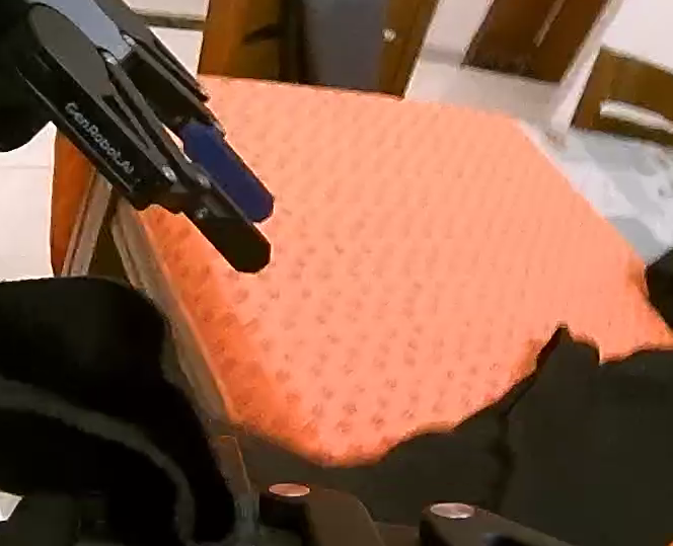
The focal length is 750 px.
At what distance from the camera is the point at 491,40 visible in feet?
12.142

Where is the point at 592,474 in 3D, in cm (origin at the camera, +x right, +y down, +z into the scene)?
(20.7, 15.5, 55.7)

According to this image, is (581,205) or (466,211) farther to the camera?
(581,205)

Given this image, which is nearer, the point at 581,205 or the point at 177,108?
the point at 177,108

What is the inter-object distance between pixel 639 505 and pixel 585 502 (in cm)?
6.5

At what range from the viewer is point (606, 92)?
1232 mm

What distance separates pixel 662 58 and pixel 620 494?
1.325 m

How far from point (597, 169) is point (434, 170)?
0.376 m

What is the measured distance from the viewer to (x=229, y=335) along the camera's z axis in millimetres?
544

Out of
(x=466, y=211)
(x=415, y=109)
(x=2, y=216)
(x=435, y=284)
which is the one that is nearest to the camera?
(x=435, y=284)

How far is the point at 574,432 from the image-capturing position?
1.899 feet

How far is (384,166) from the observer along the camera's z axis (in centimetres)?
79.8

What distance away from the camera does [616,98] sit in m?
1.271

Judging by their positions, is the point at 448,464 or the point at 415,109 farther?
the point at 415,109

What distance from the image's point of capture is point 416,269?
0.684 meters

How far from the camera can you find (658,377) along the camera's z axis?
27.06 inches

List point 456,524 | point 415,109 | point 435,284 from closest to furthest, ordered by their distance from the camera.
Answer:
point 456,524, point 435,284, point 415,109

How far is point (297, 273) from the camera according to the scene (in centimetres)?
60.9

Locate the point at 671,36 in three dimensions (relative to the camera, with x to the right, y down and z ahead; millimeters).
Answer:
(786, -526, 1549)

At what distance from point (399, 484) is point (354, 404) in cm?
7.1

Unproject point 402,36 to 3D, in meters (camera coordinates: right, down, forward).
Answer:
(0.105, -0.343, 1.067)

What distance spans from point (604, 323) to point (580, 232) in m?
0.166

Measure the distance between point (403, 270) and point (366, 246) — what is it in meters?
0.040
